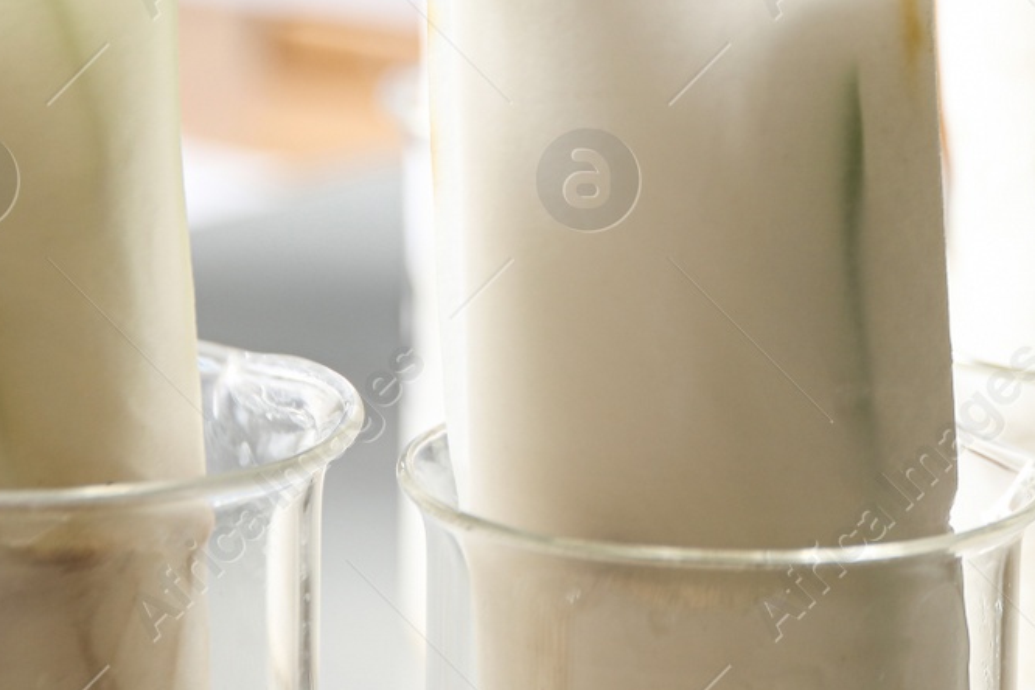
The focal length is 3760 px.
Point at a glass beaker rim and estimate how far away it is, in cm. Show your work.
Position in the image: (714, 558)
Edges: (401, 488), (1028, 524)
Apparent size = √((1028 - 401)² + (524 - 488)²) = 628 px
Actual size ≈ 6.0 cm
Depth = focal length · actual size / apparent size = 3760 · 6.0 / 628 = 35.9 cm
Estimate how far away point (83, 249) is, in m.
0.36
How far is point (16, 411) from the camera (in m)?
0.35
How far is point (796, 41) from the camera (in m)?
0.35
